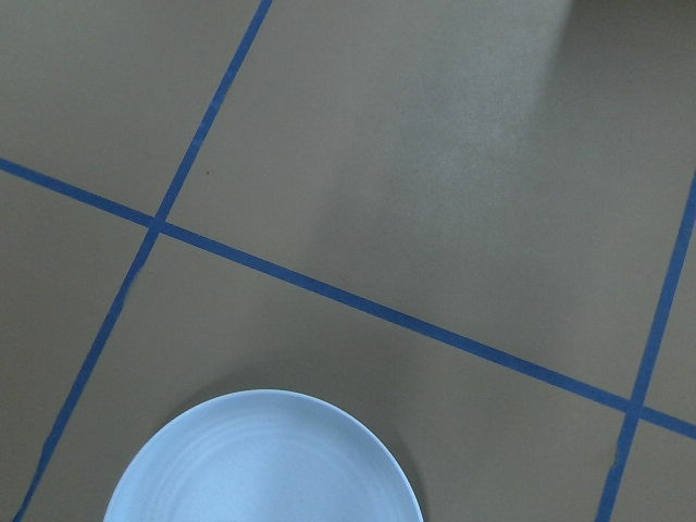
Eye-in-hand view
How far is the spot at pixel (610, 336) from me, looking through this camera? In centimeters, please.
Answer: 39.0 centimeters
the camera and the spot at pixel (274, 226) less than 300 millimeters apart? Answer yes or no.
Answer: no
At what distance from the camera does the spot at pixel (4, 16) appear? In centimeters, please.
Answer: 46.7 centimeters
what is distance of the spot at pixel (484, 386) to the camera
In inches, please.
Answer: 15.2 inches
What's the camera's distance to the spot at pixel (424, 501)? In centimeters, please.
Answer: 37.4 centimeters
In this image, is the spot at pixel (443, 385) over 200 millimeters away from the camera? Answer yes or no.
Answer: yes
